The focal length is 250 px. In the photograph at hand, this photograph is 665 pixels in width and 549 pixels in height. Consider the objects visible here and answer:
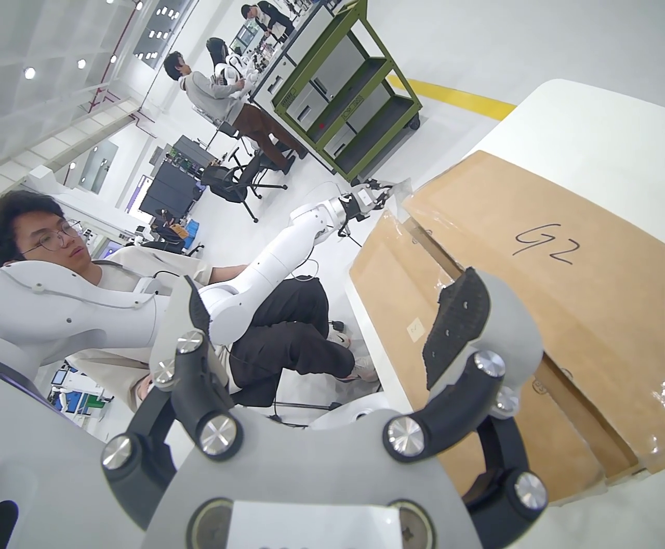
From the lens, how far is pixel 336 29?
118.0 cm

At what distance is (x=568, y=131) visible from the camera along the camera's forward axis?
1.180ft

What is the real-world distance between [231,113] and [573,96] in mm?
2709

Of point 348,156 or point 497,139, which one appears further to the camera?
point 348,156

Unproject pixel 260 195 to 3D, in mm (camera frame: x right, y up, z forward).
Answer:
(-792, 922, 3312)

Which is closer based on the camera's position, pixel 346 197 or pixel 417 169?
pixel 346 197

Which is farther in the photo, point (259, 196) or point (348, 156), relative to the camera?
point (259, 196)

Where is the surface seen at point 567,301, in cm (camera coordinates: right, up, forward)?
(18.4, -2.7, 16.8)

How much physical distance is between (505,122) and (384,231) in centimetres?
37.5

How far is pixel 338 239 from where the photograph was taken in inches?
70.65

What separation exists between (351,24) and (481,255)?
60.24 inches

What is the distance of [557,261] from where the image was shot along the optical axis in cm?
18.5

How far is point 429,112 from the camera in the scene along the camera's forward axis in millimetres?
1492

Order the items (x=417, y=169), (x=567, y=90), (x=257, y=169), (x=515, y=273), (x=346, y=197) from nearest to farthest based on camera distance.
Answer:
1. (x=515, y=273)
2. (x=567, y=90)
3. (x=346, y=197)
4. (x=417, y=169)
5. (x=257, y=169)

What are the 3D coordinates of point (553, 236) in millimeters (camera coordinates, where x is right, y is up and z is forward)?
(199, 25, 195)

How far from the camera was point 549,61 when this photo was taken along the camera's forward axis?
3.459ft

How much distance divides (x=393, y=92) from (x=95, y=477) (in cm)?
206.6

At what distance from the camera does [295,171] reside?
284.0cm

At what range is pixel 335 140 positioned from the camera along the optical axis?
184.9 cm

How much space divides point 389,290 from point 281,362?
0.62 metres

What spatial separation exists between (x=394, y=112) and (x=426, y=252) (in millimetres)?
1641

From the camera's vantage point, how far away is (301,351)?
0.80 m

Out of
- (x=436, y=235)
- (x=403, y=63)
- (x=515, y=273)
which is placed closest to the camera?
(x=515, y=273)
